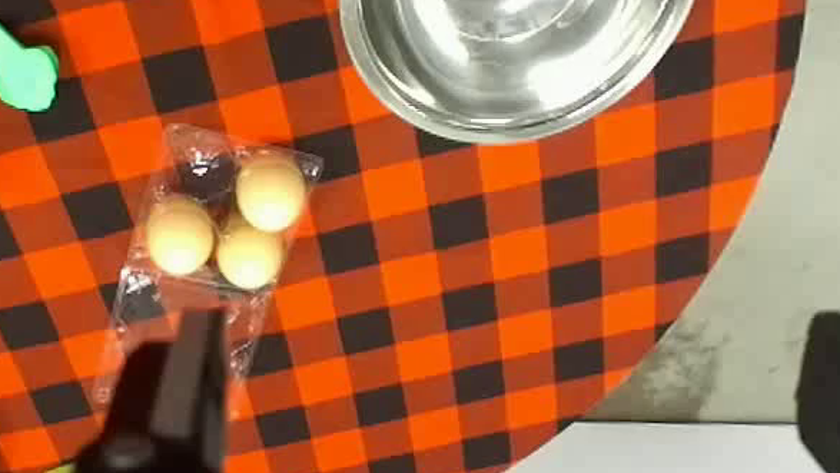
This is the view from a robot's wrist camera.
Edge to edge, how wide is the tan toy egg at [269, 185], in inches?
1.8 in

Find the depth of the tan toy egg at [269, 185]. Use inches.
26.3 in

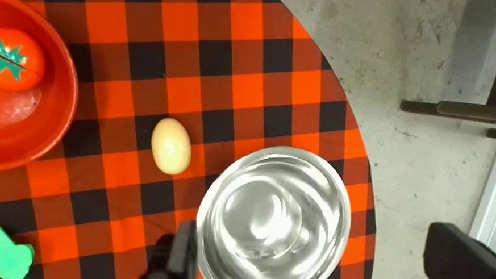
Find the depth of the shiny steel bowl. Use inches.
22.3 in

